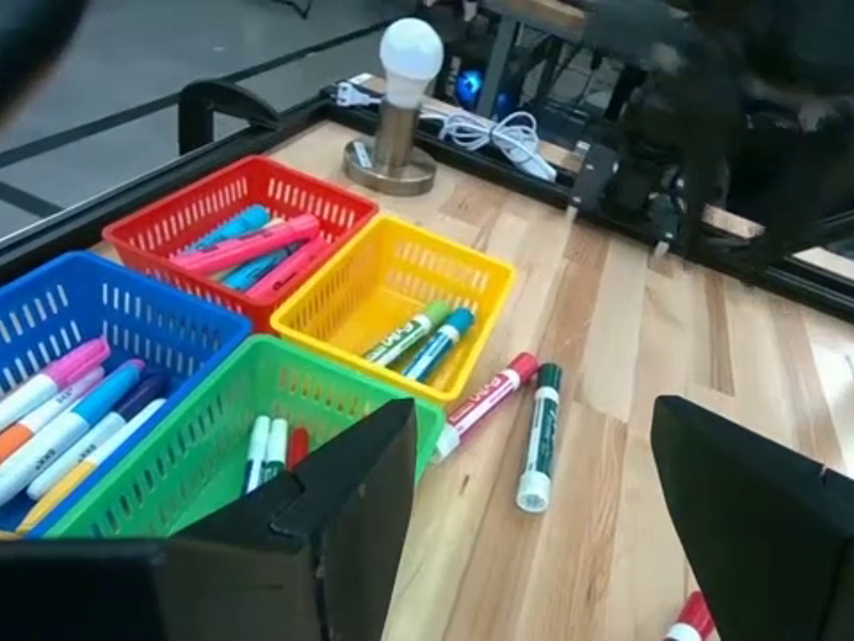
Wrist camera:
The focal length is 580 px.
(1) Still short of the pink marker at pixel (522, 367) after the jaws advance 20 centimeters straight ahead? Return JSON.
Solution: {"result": true}
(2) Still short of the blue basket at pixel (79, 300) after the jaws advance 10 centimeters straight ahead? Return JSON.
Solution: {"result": true}
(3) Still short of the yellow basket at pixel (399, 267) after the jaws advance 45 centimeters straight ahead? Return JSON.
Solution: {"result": false}
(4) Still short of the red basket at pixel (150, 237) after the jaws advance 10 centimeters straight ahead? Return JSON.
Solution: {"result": true}
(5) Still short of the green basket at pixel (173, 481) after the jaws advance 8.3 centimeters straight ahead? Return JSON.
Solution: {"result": true}
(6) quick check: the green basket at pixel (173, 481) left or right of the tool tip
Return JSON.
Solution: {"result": "left"}
